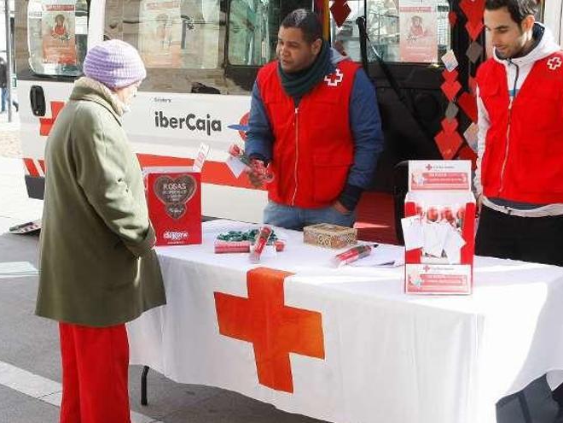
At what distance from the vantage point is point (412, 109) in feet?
19.6

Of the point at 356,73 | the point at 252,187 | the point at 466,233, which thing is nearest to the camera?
the point at 466,233

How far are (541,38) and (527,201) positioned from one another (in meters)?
0.60

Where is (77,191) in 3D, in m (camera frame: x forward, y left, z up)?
(3.09, 0.69, 0.07)

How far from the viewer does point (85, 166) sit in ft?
9.90

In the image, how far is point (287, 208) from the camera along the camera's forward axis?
414 cm

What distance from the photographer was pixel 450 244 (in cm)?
281

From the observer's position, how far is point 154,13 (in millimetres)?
5791

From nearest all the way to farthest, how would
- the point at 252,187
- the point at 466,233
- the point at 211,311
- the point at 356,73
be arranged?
1. the point at 466,233
2. the point at 211,311
3. the point at 356,73
4. the point at 252,187

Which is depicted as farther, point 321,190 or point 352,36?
point 352,36

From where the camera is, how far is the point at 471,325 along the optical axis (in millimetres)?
2646

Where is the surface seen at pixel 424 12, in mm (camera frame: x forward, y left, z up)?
(5603, -879, 1223)

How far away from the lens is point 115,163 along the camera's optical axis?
10.1 ft

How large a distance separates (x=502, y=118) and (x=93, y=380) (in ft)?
5.83

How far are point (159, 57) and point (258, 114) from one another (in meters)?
1.80

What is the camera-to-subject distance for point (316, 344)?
3.09m

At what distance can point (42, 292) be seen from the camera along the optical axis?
10.7 ft

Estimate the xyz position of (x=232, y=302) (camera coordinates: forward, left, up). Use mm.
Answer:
(3308, 178, -331)

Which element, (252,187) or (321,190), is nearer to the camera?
(321,190)

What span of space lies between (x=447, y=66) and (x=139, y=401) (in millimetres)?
2652

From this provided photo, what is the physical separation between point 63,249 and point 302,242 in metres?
0.98

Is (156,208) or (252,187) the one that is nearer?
(156,208)

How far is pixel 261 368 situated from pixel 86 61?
1245 mm
